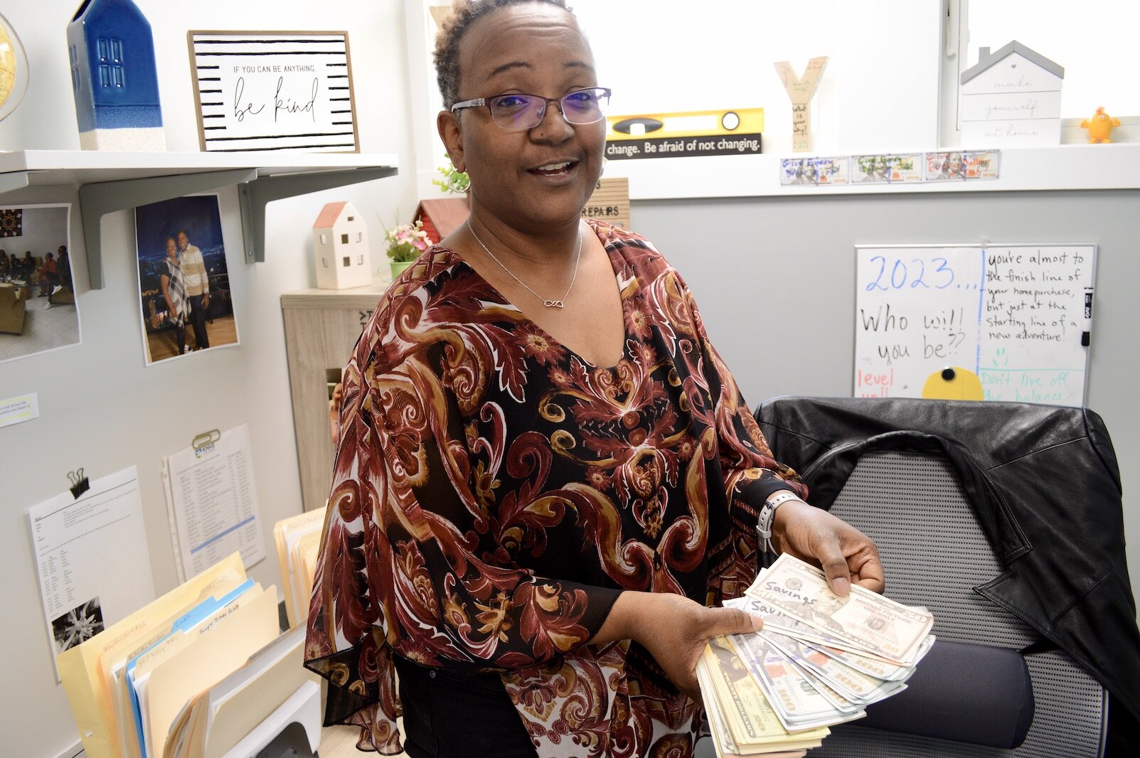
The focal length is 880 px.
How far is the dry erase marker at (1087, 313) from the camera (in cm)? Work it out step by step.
Opposite edges: (1090, 287), (1085, 347)
Actual size parallel to the image plane ≈ 15.1 cm
Size in the image = √((1090 - 1085)² + (347 - 287)²) = 60 px
Depth = focal length · actual size / size in the image = 880 · 15.1 / 60 = 221.5 cm
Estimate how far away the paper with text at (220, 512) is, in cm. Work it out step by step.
Opposite edges: (228, 429), (248, 568)
Actual size parallel to the image plane ≈ 30.0 cm
Size in the image = √((248 - 228)² + (568 - 429)²) = 140 px
Depth = focal length · actual size / size in the image = 880 · 30.0 / 140 = 188.6 cm
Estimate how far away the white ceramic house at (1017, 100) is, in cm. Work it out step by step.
Opposite edges: (1012, 41), (1012, 147)
Actual size parallel to the image plane ≈ 26.5 cm
Size in the image = 147 - 41 = 106 px
Depth = focal length · actual size / size in the image = 880 · 26.5 / 106 = 220.0 cm
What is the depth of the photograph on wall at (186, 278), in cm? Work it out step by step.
Opposite edges: (171, 198), (192, 352)
Actual size parallel to the image plane ≈ 31.1 cm
Size in the image = √((192 - 171)² + (352 - 198)²) = 155 px
Depth = focal length · actual size / size in the image = 880 · 31.1 / 155 = 176.6 cm
